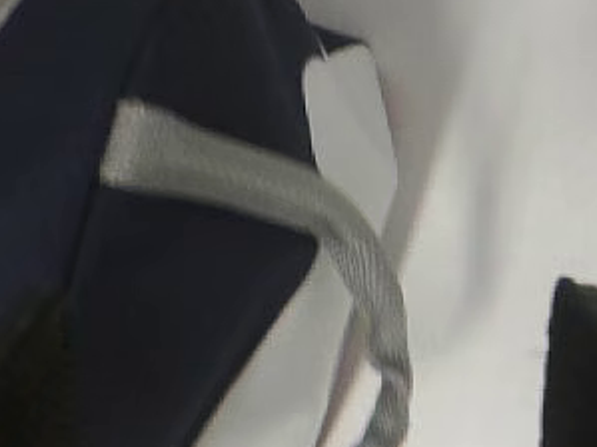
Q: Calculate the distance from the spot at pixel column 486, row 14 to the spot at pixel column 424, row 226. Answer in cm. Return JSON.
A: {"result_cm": 9.1}
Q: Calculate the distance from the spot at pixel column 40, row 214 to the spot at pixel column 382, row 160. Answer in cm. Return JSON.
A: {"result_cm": 21.6}
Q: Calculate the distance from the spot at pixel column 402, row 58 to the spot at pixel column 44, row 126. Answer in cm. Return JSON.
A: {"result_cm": 24.3}
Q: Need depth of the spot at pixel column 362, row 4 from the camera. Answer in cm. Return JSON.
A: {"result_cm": 41.4}
